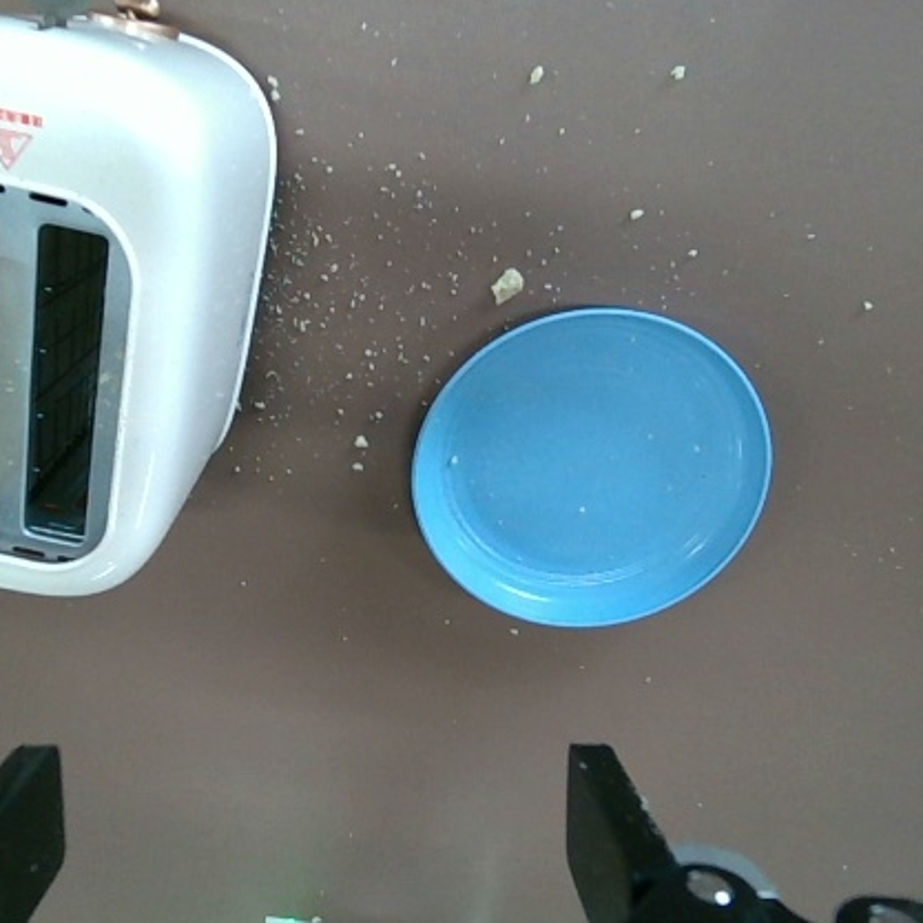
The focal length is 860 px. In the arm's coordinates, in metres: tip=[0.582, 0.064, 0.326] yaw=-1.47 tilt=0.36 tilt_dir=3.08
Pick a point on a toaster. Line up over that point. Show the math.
Toaster: at (111, 140)
Where the gripper would land: (386, 289)
Offset right in the picture ≈ -0.084 m
Offset up in the picture ≈ 0.096 m
Picture right, in the arm's axes = (cos(yaw), sin(yaw)) = (cos(-1.47), sin(-1.47)) = (0.101, -0.995)
Picture up, in the arm's axes = (-sin(yaw), cos(yaw)) = (0.995, 0.101)
Move = offset right × picture right + offset up × picture up = -0.084 × (0.101, -0.995) + 0.096 × (0.995, 0.101) = (0.087, 0.093) m
Goal = tip + move = (0.582, 0.064) + (0.087, 0.093) = (0.669, 0.157) m
Length of the move = √(0.087² + 0.093²) = 0.127 m
Already lined up (within 0.02 m)? 0.127 ≥ 0.02, so no
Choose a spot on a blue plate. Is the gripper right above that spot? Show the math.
Blue plate: at (594, 457)
Where the gripper would land: (386, 289)
Offset right in the picture ≈ 0.118 m
Offset up in the picture ≈ -0.097 m
Picture right, in the arm's axes = (cos(yaw), sin(yaw)) = (cos(-1.47), sin(-1.47)) = (0.101, -0.995)
Picture up, in the arm's axes = (-sin(yaw), cos(yaw)) = (0.995, 0.101)
Move = offset right × picture right + offset up × picture up = 0.118 × (0.101, -0.995) + (-0.097) × (0.995, 0.101) = (-0.085, -0.127) m
Goal = tip + move = (0.582, 0.064) + (-0.085, -0.127) = (0.497, -0.063) m
Length of the move = √((-0.085)² + (-0.127)²) = 0.153 m
Lined up (within 0.02 m)? 0.153 ≥ 0.02, so no
